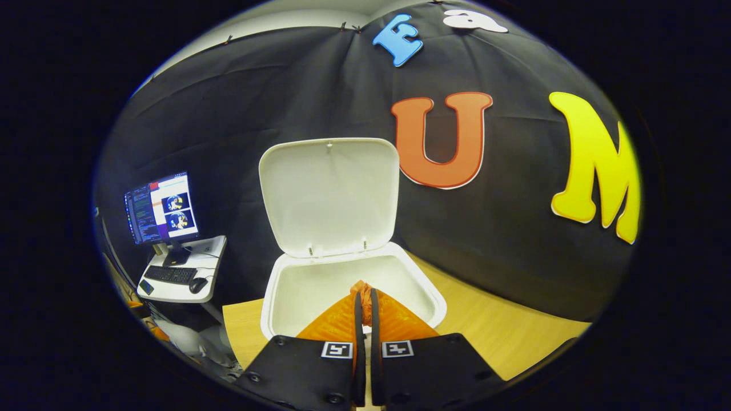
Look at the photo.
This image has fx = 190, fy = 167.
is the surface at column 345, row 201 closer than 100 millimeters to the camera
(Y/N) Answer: N
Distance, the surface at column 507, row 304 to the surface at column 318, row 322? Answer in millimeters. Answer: 578
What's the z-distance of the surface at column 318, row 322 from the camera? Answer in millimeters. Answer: 89
